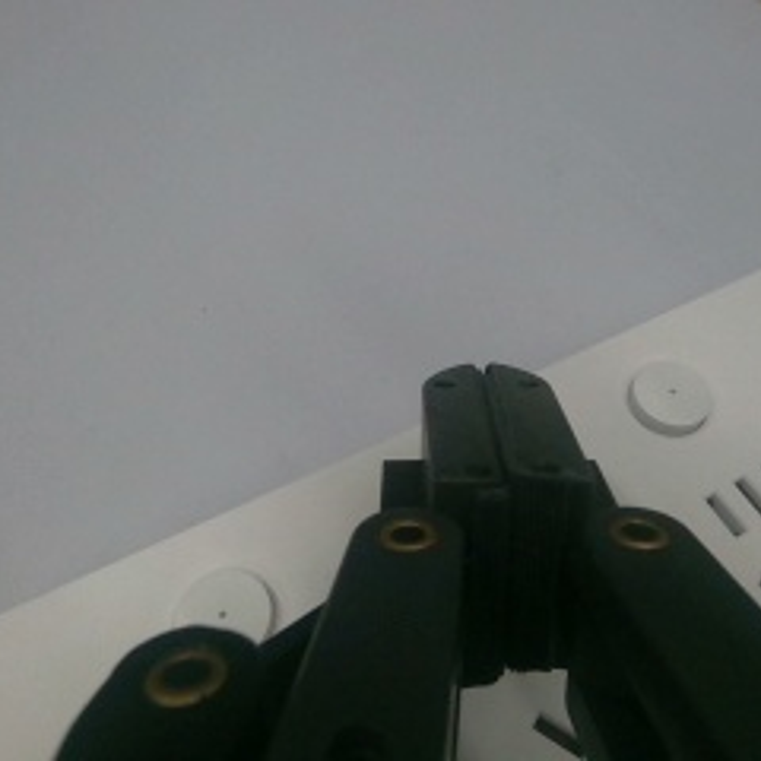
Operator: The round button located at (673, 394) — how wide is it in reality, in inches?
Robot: 0.6 in
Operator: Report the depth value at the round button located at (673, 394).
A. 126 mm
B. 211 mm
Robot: A. 126 mm
